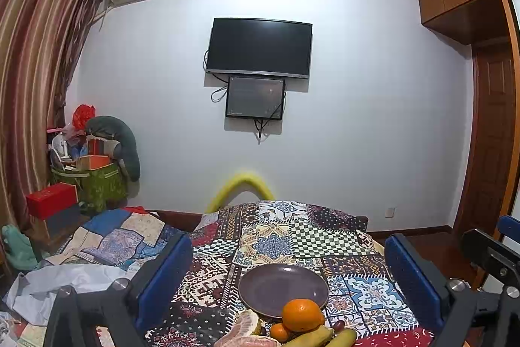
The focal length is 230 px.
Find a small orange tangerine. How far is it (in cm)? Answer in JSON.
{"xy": [279, 332], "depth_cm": 31.8}
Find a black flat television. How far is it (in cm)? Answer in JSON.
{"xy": [259, 48], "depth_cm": 144.6}
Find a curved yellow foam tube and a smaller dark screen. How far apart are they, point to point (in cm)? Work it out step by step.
Curved yellow foam tube: pixel (243, 178), depth ≈ 165.8 cm
Smaller dark screen: pixel (255, 103), depth ≈ 151.7 cm
Gap in the image plane ≈ 52.1 cm
Depth gap = 165.8 - 151.7 = 14.1 cm
Total distance = sqrt(gap in the image plane^2 + depth gap^2) = sqrt(52.1^2 + 14.1^2) = 54.0 cm
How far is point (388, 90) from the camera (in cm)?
167.7
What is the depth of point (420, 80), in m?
1.690
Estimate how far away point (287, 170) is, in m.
1.714
